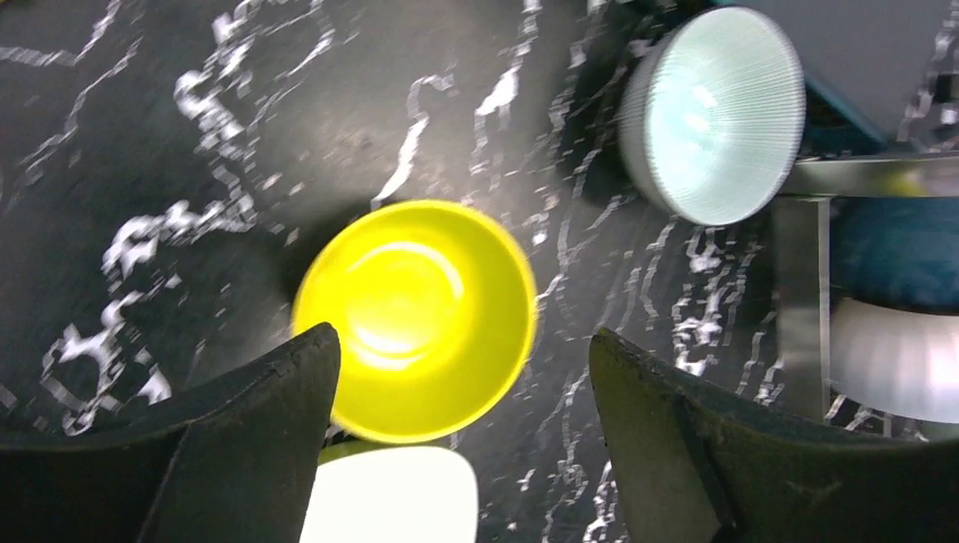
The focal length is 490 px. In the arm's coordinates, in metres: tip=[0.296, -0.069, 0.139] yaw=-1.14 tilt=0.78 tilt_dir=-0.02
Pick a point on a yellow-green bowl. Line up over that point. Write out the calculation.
Yellow-green bowl: at (421, 285)
Going straight down, the gripper lands at: (381, 272)
Gap right in the image: about 0.021 m
Gap up in the image: about -0.009 m
Image right, in the arm's axes = (cos(yaw), sin(yaw)) = (cos(-1.14), sin(-1.14)) = (0.418, -0.909)
Image up, in the arm's axes = (-sin(yaw), cos(yaw)) = (0.909, 0.418)
Move = gap right * image right + gap up * image up = 0.021 * (0.418, -0.909) + (-0.009) * (0.909, 0.418) = (0.001, -0.023) m
New position = tip + move = (0.296, -0.069) + (0.001, -0.023) = (0.297, -0.092) m
Length of the move = sqrt(0.001^2 + (-0.023)^2) = 0.023 m
Lined up before moving (within 0.02 m)? 0.023 >= 0.02, so no
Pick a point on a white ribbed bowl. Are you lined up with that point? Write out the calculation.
White ribbed bowl: at (714, 101)
Going straight down, the gripper lands at: (381, 272)
Gap right in the image: about 0.189 m
Gap up in the image: about 0.091 m
Image right, in the arm's axes = (cos(yaw), sin(yaw)) = (cos(-1.14), sin(-1.14)) = (0.418, -0.909)
Image up, in the arm's axes = (-sin(yaw), cos(yaw)) = (0.909, 0.418)
Move = gap right * image right + gap up * image up = 0.189 * (0.418, -0.909) + 0.091 * (0.909, 0.418) = (0.162, -0.134) m
New position = tip + move = (0.296, -0.069) + (0.162, -0.134) = (0.458, -0.203) m
Length of the move = sqrt(0.162^2 + (-0.134)^2) = 0.210 m
Lined up (within 0.02 m)? 0.210 >= 0.02, so no
